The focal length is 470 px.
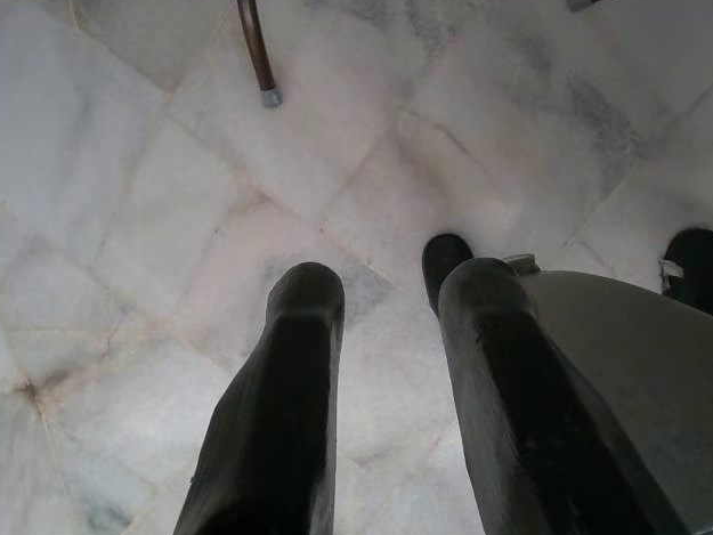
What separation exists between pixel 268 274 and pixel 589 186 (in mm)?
421

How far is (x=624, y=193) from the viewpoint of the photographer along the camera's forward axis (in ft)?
1.85

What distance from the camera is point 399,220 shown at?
594 millimetres

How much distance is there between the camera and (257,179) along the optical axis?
60.6cm

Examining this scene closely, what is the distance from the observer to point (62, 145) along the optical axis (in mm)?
632

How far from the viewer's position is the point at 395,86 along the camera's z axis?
576 mm

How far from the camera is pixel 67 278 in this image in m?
0.66

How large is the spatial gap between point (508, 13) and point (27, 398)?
84.3cm

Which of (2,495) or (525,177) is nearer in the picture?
(525,177)

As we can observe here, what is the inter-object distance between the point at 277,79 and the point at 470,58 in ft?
0.79

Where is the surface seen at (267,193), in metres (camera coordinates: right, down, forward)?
(-0.116, -0.097, 0.607)

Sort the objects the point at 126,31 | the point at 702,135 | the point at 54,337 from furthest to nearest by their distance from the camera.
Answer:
the point at 54,337 → the point at 126,31 → the point at 702,135

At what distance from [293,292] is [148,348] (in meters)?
0.64

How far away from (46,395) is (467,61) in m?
0.74

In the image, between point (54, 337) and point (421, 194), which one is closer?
point (421, 194)

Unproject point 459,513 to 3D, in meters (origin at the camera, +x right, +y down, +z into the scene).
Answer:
(0.139, 0.334, 0.627)

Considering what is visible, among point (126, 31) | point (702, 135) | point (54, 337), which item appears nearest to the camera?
point (702, 135)

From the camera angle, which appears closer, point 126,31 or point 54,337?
point 126,31

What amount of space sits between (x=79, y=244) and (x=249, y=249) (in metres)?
0.25

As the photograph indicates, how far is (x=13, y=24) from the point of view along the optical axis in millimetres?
621

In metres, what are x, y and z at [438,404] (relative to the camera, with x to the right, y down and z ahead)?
(0.109, 0.181, 0.615)

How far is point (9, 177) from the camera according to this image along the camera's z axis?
0.65 meters

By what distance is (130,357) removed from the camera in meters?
0.66
